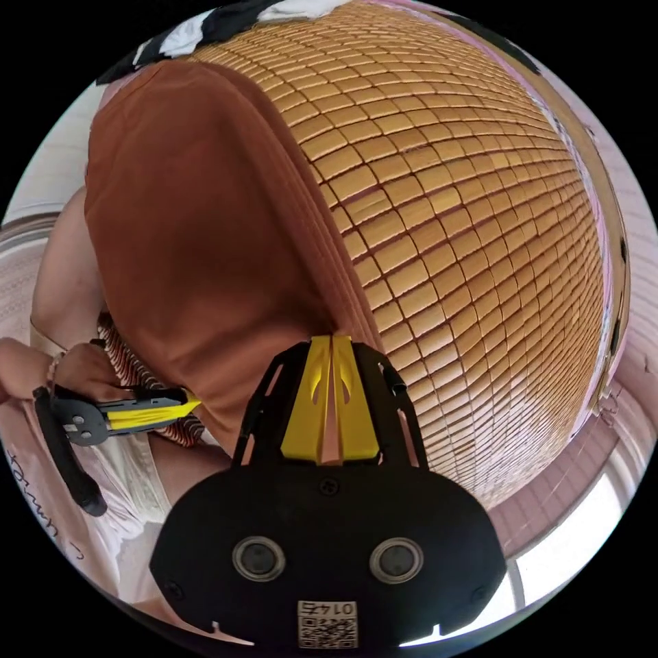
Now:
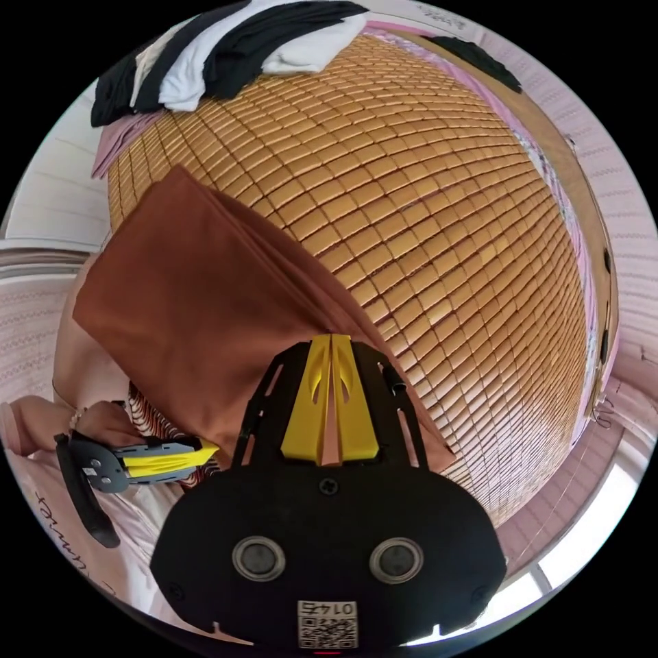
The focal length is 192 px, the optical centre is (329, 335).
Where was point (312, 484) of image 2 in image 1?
on the gripper
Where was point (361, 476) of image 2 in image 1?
on the gripper
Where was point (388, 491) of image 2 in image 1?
on the gripper
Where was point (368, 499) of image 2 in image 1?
on the gripper
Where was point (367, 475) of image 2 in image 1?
on the gripper
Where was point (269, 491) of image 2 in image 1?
on the gripper
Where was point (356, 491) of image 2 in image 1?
on the gripper
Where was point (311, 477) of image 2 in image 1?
on the gripper
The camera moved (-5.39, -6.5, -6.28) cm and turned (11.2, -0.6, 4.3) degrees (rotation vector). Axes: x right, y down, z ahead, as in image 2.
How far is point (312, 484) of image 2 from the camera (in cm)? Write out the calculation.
Same point in image 1: it moves with the camera, so can't triangulate
Estimated depth ≈ 4.4 cm
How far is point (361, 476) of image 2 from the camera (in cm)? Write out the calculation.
Same point in image 1: it moves with the camera, so can't triangulate
Estimated depth ≈ 4.6 cm
